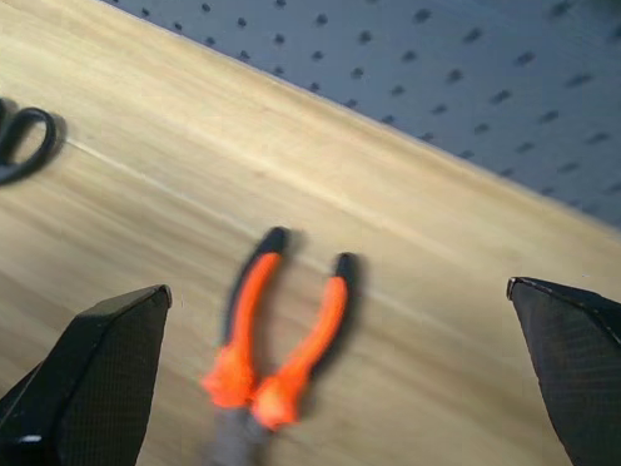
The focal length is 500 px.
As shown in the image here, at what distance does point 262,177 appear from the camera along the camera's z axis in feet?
0.897

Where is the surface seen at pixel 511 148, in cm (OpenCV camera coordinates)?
(10.5, -4.4, 26.2)

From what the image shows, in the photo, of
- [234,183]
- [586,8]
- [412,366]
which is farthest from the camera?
[234,183]

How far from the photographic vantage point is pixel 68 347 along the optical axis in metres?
0.070

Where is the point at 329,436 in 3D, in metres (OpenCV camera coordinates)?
(0.009, 0.093, 0.219)

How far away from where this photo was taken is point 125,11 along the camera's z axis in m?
0.310

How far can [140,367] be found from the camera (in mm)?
85

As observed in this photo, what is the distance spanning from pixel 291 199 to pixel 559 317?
0.193 meters

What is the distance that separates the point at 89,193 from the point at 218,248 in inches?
3.04

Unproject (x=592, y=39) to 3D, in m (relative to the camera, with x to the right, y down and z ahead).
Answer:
(0.110, -0.076, 0.197)

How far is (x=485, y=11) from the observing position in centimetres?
20.8

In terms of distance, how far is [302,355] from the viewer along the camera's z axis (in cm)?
22.1

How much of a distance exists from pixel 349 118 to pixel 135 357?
0.237 m

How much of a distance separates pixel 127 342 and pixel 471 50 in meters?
0.205

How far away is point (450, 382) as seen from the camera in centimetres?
23.4

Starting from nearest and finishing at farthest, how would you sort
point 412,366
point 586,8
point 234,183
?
point 586,8, point 412,366, point 234,183

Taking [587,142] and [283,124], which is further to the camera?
[283,124]

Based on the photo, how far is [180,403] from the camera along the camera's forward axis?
0.221m

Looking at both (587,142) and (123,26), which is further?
(123,26)

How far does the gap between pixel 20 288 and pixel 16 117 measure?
0.332 feet

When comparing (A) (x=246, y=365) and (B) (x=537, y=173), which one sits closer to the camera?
(A) (x=246, y=365)

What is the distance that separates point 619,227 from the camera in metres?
0.271

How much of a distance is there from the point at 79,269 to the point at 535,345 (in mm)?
218
